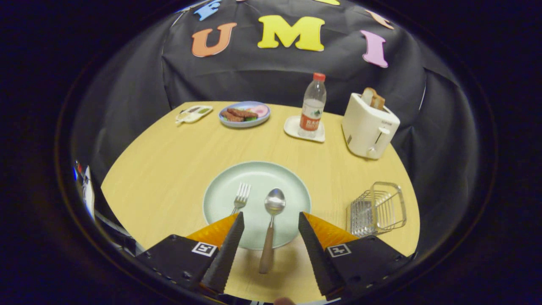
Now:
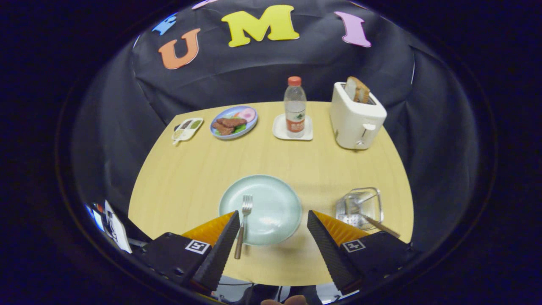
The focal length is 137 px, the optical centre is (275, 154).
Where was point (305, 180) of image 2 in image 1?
[314, 178]
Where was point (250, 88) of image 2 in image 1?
[266, 90]
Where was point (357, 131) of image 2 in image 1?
[372, 134]
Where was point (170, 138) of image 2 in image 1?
[173, 118]
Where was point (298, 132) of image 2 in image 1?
[311, 132]
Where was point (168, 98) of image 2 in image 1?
[183, 84]
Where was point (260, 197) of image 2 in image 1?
[260, 187]
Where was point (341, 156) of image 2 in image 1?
[352, 163]
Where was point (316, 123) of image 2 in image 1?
[327, 130]
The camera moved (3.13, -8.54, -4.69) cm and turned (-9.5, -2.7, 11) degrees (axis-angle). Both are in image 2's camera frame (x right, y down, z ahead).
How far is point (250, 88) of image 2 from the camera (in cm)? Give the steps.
Match in image 1: (266, 90)
Lens distortion: too large to triangulate
Depth ~ 65.2 cm
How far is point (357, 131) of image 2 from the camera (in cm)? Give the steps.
Match in image 1: (372, 134)
Lens distortion: too large to triangulate
Depth ~ 31.5 cm
